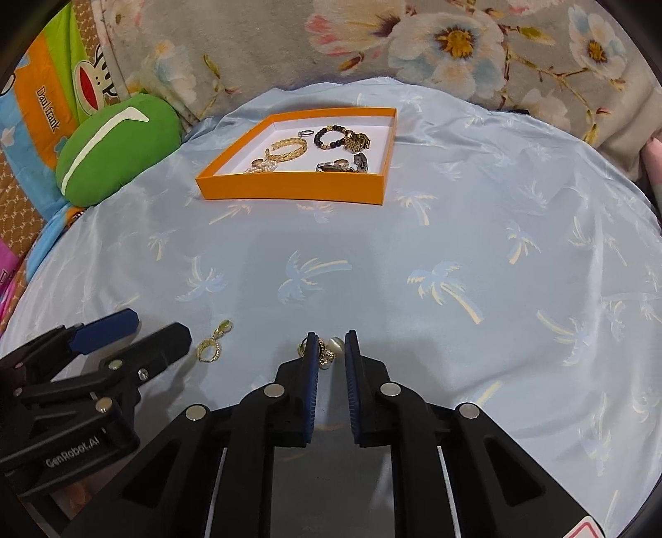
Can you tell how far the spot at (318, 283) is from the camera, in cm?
16.7
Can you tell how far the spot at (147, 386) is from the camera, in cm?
12.3
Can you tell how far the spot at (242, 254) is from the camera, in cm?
19.3
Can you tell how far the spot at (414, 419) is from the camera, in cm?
6.2
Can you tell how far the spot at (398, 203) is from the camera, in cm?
21.7
